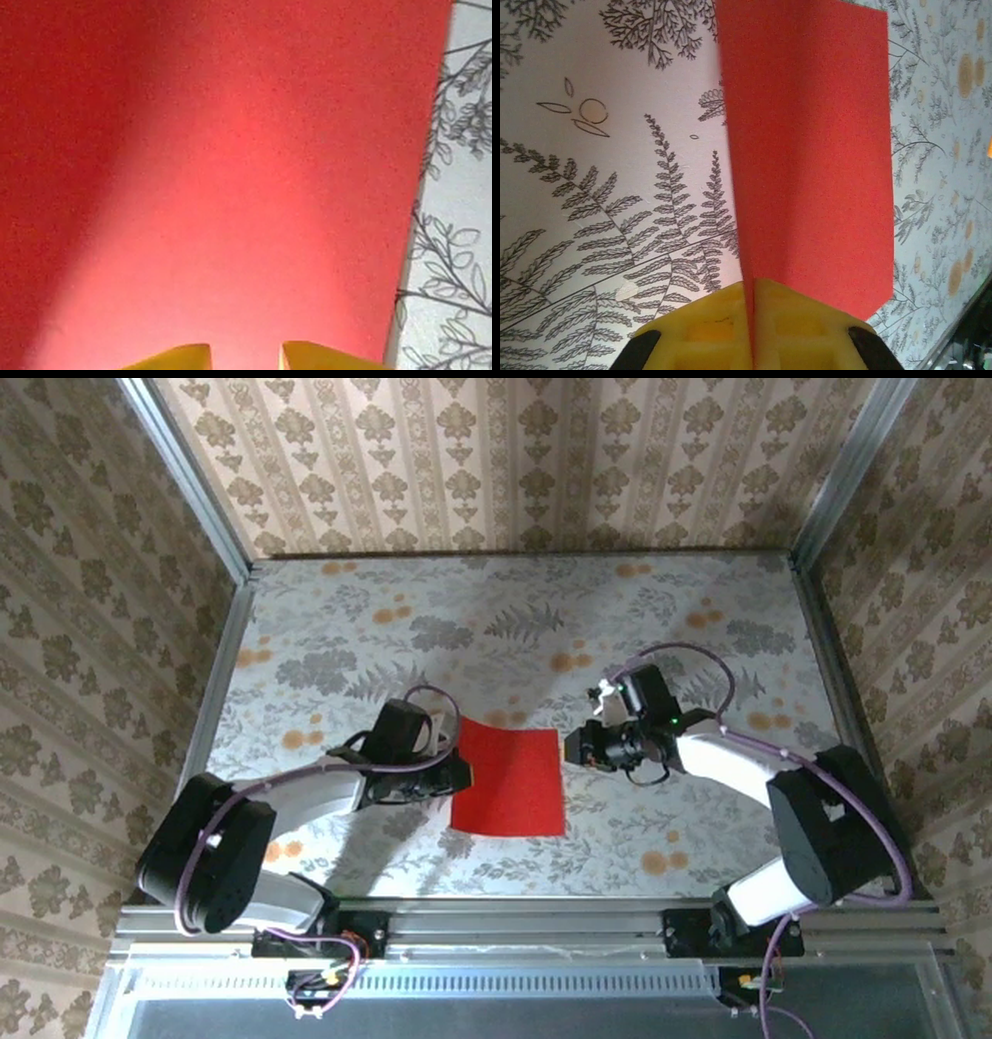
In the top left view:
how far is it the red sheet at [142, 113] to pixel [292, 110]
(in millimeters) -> 50 millimeters
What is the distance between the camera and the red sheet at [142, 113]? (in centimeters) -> 17.7 centimeters
